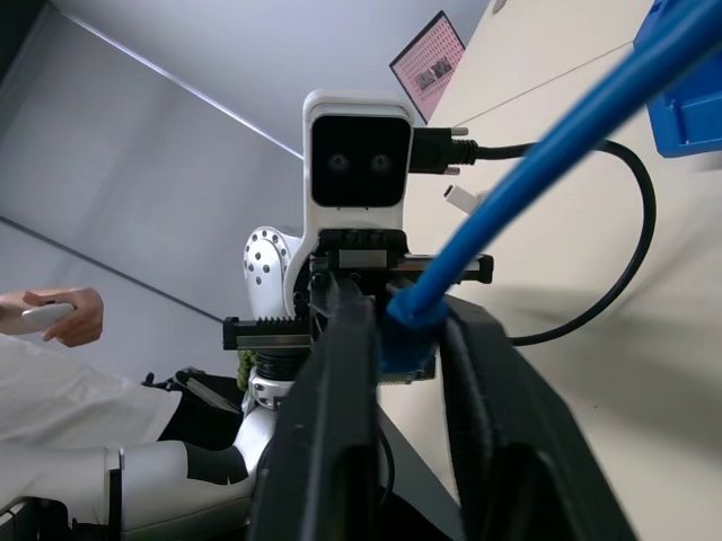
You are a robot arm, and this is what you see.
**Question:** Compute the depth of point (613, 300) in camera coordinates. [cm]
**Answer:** 24.8 centimetres

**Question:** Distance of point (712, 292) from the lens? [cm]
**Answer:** 20.7 centimetres

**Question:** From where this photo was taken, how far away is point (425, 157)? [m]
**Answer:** 0.198 metres

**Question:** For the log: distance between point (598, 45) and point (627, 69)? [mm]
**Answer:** 436 millimetres

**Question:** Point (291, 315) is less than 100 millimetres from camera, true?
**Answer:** nope

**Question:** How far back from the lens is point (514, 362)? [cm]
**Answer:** 7.1 centimetres

